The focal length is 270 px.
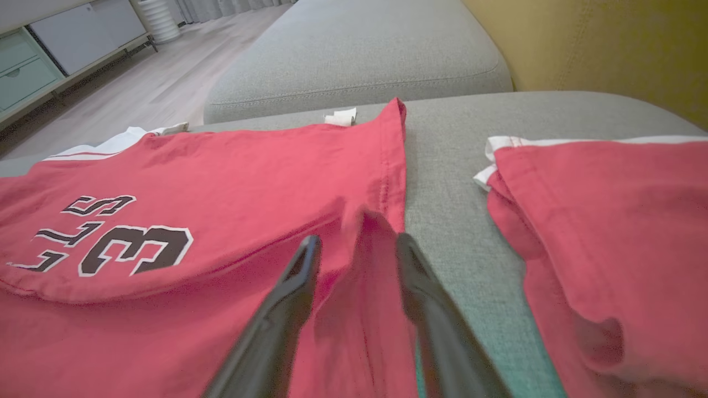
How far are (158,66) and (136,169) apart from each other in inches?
94.68

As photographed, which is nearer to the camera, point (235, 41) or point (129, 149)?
point (129, 149)

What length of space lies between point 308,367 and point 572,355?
0.105 metres

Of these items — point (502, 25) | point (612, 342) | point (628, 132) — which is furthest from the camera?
point (502, 25)

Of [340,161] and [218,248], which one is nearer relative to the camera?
[218,248]

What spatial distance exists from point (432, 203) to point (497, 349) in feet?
0.293

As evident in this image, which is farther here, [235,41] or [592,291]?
[235,41]

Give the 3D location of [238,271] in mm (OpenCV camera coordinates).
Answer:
(-66, 29, 154)

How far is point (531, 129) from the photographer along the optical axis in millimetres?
224

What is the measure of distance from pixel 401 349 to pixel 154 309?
0.135 meters

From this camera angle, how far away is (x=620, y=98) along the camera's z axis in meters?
0.271

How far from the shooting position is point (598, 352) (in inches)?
3.52

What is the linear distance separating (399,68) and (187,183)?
14.16 inches

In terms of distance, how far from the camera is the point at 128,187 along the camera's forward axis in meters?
0.231

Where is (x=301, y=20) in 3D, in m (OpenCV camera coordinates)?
(-0.129, -0.487, 0.651)

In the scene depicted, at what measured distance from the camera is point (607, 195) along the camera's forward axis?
0.382ft

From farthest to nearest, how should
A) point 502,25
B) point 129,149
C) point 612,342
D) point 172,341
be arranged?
1. point 502,25
2. point 129,149
3. point 172,341
4. point 612,342

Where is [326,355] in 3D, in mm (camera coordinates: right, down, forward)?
(-12, 59, 120)

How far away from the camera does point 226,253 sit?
0.522 feet

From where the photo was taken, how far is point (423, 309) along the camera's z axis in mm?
76

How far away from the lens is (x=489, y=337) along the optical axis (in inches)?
4.76

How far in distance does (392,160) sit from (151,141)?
249 mm

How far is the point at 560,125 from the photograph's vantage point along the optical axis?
0.742ft
